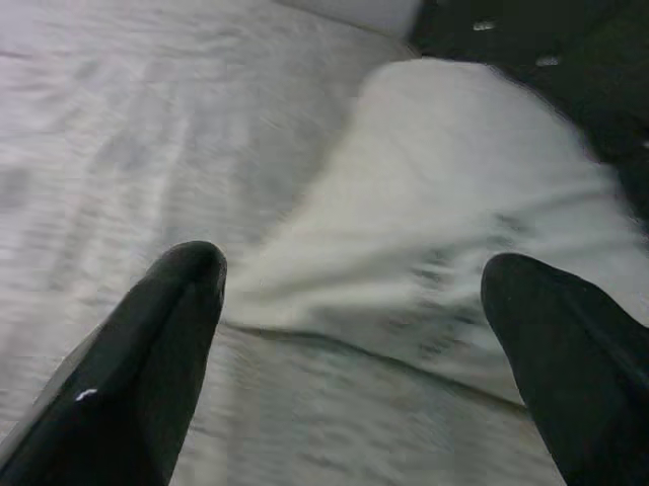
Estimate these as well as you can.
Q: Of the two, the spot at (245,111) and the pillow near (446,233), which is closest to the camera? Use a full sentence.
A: Checking the spot at (245,111) against the pillow near (446,233), the one with less depth is the pillow near (446,233).
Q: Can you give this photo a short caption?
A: A blurry view between two dark gripper fingers of a pale pillow-like item on a light, wrinkled surface.
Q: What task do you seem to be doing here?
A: I may be reaching for the pale, pillow-like item with my gripper open, though a single blurry photo doesn't make the task certain.
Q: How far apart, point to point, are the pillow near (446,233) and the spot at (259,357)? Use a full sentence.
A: The spot at (259,357) lies at a distance from the pillow near (446,233) of about 16.9 cm.
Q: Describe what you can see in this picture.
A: Between my two dark gripper fingers, I see a whitish, pillow-like item with some faint darker markings, lying on a wrinkled grey-white fabric surface with something black at the top right.
